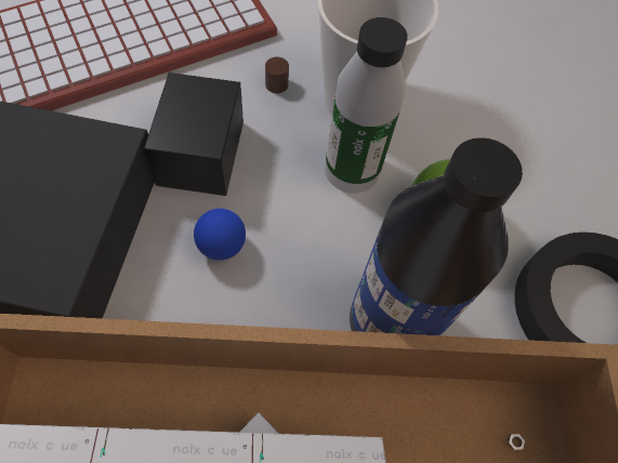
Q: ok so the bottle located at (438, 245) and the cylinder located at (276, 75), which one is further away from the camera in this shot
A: The cylinder is deeper.
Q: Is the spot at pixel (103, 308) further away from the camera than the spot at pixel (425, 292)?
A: Yes.
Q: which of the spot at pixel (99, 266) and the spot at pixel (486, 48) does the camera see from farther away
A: The spot at pixel (486, 48) lies farther out.
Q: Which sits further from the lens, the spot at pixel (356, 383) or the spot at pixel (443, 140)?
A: The spot at pixel (443, 140) is deeper.
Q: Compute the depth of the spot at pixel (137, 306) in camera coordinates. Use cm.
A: Depth: 42.3 cm.
